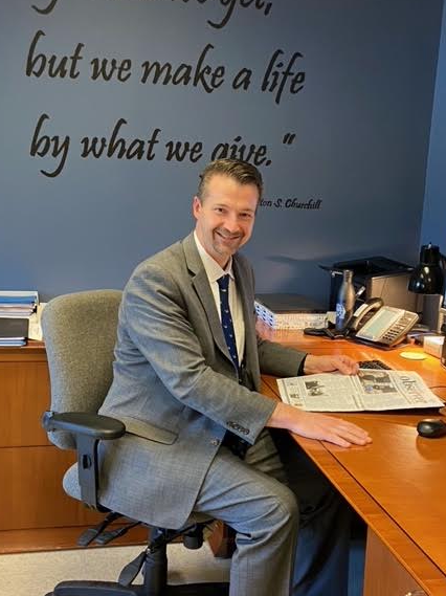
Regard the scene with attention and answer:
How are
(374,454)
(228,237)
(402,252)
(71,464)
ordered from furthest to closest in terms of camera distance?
(402,252) > (71,464) > (228,237) > (374,454)

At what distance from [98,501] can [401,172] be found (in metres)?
1.90

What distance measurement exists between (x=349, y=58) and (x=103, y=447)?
1.88m

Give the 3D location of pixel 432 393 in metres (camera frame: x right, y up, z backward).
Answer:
(0.58, -0.26, -2.07)

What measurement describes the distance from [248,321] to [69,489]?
696mm

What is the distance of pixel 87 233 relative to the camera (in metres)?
2.93

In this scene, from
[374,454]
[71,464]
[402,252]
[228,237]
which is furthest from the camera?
[402,252]

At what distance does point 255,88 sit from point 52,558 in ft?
6.30

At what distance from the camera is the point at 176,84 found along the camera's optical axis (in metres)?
2.89

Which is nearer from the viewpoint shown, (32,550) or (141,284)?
(141,284)

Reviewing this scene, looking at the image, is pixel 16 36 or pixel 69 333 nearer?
pixel 69 333

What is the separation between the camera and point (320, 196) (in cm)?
309

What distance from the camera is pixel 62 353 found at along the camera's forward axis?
2116mm

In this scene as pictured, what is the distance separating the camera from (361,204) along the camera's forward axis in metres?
3.13

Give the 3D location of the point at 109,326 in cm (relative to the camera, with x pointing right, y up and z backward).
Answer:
(-34, -9, -227)

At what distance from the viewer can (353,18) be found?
2972mm

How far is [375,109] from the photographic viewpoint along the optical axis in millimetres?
3066

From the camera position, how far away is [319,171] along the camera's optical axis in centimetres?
307

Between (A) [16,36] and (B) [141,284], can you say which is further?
(A) [16,36]

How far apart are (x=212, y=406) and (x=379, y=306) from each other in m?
1.08

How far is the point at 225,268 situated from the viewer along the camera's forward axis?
216 centimetres

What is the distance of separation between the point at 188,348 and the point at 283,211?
4.21 feet

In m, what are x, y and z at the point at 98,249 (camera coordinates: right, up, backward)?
(-0.49, 0.19, -2.95)
